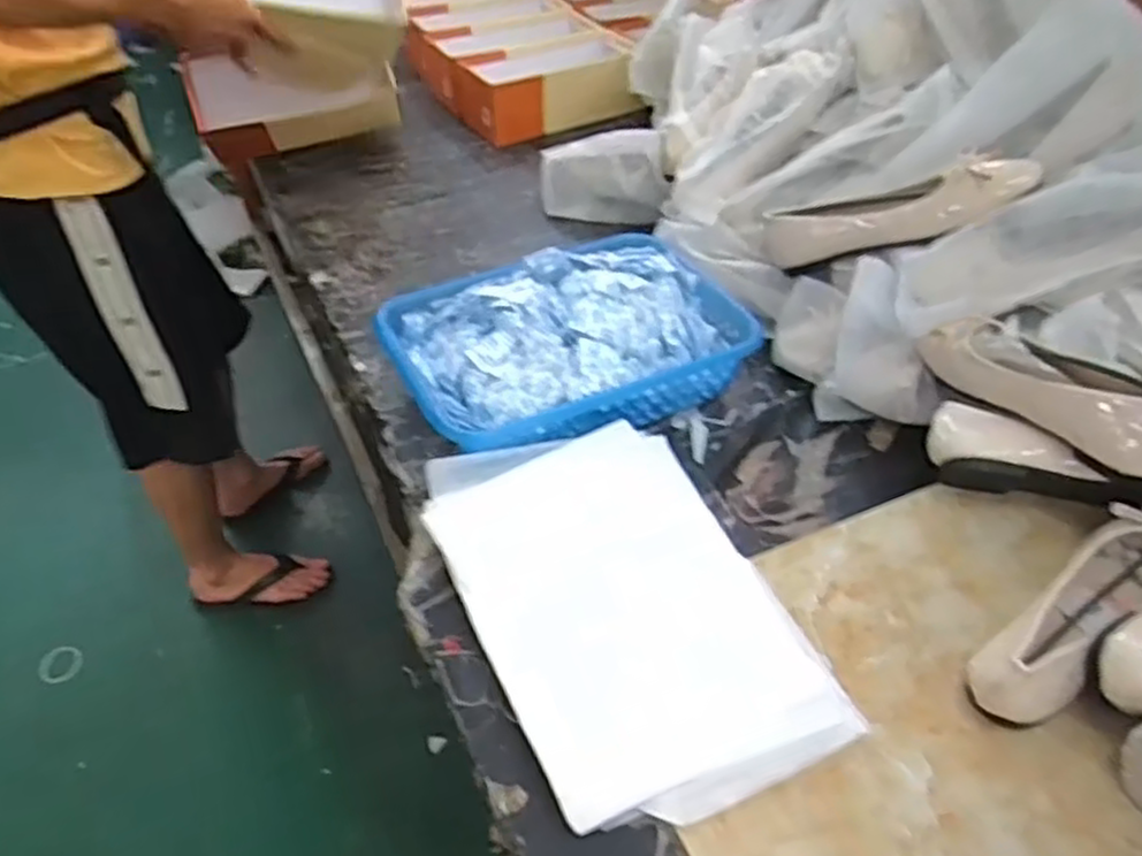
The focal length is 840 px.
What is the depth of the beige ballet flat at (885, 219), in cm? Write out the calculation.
Edges: (763, 252), (1043, 170)
Actual size ≈ 28.1 cm
Size in the image = √((1043 − 763)² + (252 − 170)²) = 292 px
Depth = focal length × actual size ÷ size in the image = 840 × 28.1 ÷ 292 = 80.8 cm
